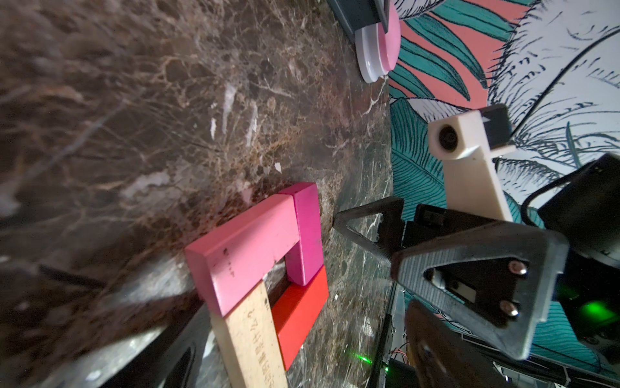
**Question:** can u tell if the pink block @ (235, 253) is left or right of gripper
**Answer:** left

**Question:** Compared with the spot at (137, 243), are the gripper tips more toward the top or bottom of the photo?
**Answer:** bottom

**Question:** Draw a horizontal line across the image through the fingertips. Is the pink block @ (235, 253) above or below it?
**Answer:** above

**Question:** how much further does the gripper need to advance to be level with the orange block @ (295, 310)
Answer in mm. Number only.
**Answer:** 27

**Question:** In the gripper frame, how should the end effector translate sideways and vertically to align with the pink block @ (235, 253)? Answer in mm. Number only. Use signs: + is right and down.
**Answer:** -30, -22

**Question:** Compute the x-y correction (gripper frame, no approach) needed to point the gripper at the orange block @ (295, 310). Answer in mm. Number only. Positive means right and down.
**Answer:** -5, 37

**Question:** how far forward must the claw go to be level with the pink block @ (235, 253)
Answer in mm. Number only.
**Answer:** 10

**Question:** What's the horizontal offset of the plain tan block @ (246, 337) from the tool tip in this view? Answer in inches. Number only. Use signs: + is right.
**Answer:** -1.1

